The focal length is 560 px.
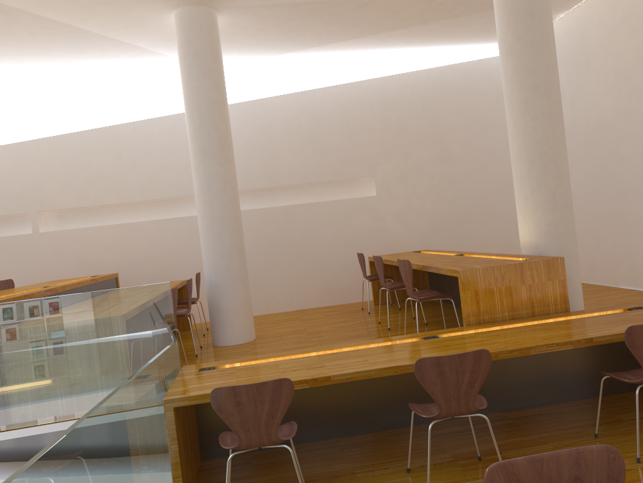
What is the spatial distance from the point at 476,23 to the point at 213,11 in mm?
3098

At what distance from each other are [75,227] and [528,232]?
5576mm

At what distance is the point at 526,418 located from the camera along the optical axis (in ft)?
11.8

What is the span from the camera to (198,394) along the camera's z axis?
2.83 m

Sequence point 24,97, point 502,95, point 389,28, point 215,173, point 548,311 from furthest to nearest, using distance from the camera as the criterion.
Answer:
point 502,95, point 24,97, point 389,28, point 215,173, point 548,311

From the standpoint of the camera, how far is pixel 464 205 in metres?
7.58

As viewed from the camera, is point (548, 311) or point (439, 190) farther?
point (439, 190)

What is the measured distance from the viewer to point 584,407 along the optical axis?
12.1 feet

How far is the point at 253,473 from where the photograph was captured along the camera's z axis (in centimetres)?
324

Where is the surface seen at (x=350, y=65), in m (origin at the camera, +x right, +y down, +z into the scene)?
(0.39, -2.38, 7.52)

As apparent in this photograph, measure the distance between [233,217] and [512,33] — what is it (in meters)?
2.92

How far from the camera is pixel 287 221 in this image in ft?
24.0

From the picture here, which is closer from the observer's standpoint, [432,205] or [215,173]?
[215,173]

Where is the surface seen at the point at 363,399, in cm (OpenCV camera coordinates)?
(27, 104, 366)

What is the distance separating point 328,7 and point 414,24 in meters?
1.22

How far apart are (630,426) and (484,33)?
5230 millimetres

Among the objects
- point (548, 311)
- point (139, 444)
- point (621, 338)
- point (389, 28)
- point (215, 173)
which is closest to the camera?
point (139, 444)

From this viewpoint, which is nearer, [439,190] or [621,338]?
[621,338]

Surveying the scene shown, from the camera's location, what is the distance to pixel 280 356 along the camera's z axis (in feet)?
11.4

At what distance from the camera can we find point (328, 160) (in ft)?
24.2

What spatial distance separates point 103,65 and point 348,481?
572 centimetres

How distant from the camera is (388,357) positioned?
3140 millimetres

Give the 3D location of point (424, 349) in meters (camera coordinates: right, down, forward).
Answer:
(0.60, 0.63, 3.22)
